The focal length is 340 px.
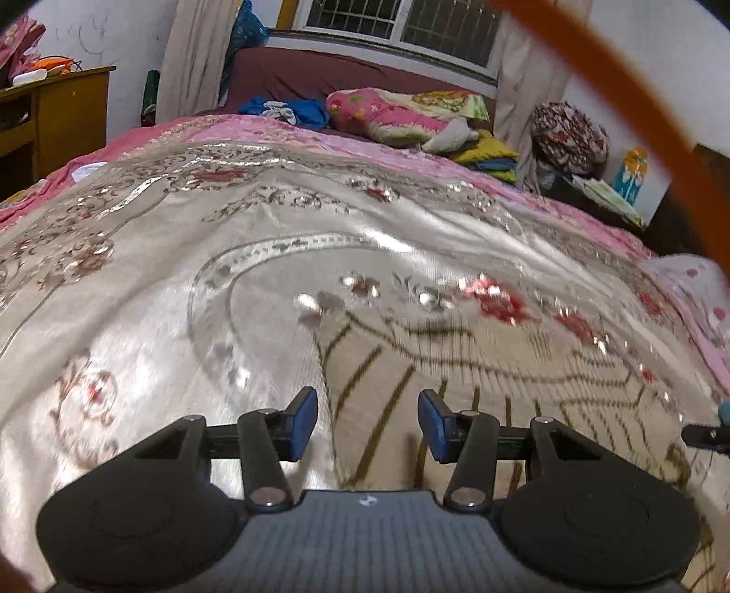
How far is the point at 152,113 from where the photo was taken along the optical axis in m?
1.51

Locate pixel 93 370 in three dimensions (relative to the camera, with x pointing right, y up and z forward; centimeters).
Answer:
(-18.3, -3.6, 17.0)

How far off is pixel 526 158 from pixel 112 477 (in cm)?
215.2

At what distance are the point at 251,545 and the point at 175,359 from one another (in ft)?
0.61

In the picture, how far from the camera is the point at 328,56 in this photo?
60.59 inches

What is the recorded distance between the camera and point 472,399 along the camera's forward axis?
0.24m

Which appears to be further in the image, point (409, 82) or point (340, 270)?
point (409, 82)

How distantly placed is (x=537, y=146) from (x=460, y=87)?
0.56 m

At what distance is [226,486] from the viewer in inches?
5.77

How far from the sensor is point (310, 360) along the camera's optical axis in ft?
0.77

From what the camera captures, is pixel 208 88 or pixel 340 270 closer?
pixel 340 270

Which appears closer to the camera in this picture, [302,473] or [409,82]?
[302,473]

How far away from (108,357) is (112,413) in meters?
0.05

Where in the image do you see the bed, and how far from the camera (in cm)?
(137,283), 24.8 cm

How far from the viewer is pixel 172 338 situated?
210 millimetres

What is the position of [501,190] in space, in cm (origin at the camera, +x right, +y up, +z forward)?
(38.7, 36.7, 89.0)

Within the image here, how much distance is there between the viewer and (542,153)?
5.316 ft

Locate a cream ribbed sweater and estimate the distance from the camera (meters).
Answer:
(478, 365), 0.270 meters

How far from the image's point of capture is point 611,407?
0.891 feet
